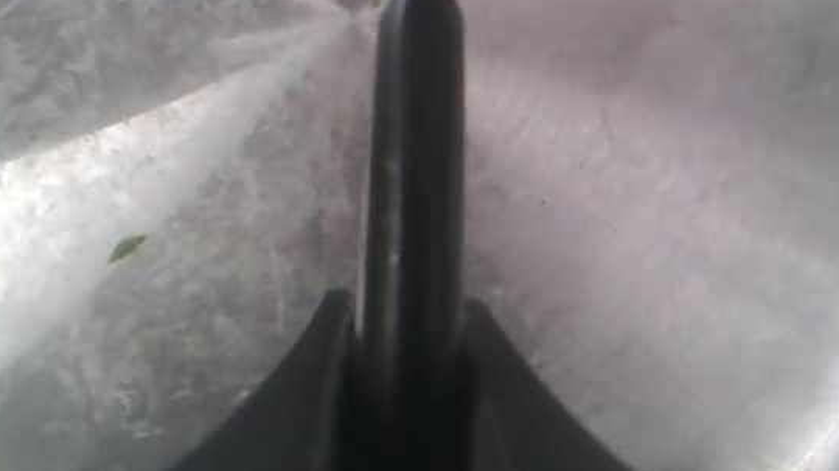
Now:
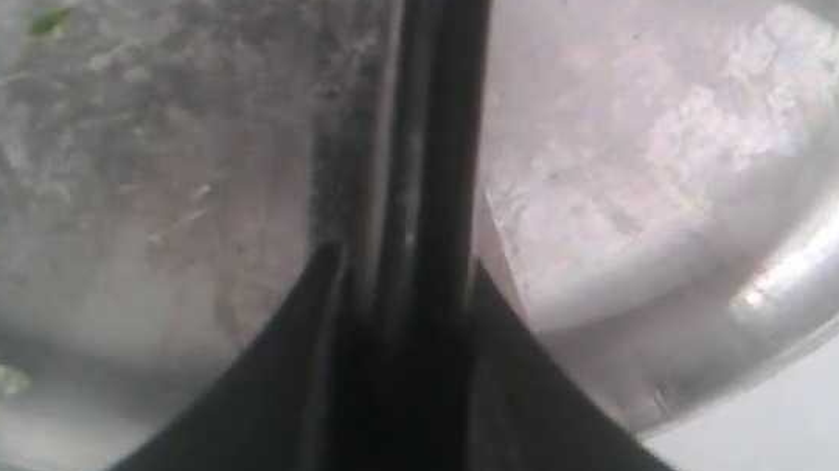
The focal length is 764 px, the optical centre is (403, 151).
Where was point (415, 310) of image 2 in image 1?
moved
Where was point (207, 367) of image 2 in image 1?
out of view
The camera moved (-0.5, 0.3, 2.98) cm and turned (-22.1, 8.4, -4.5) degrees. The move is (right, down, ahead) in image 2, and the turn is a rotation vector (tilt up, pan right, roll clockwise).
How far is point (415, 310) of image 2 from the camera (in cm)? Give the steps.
Match in image 1: it moved, so can't triangulate
Depth ≈ 10.2 cm
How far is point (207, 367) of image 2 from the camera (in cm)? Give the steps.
Match in image 1: out of view, so can't triangulate
Depth ≈ 14.7 cm
